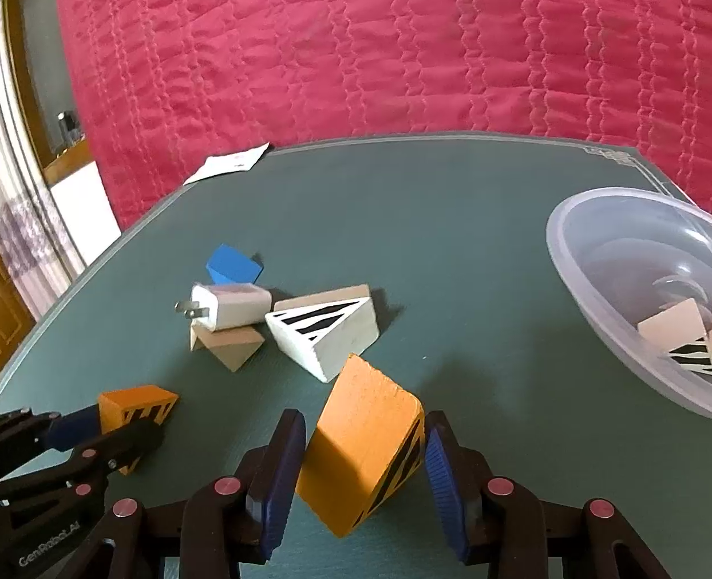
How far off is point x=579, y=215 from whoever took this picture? Estimated at 21.5 centimeters.
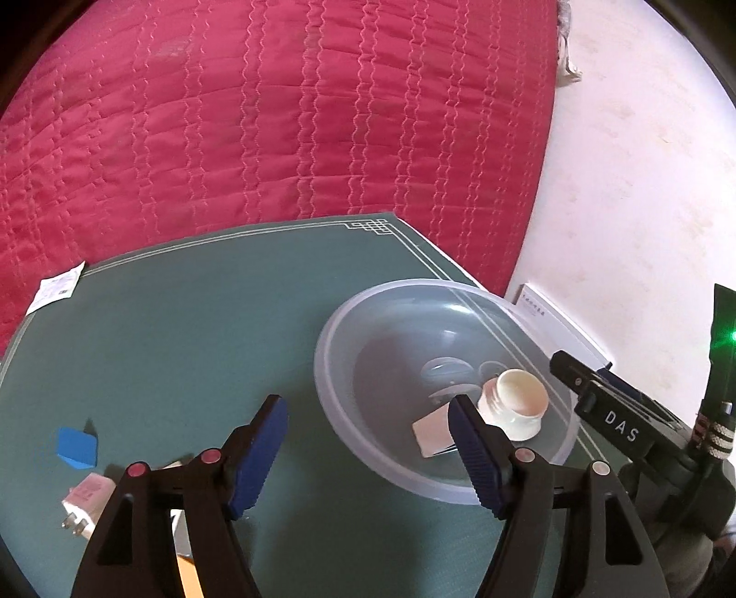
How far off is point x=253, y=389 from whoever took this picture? Estimated at 21.2 centimeters.
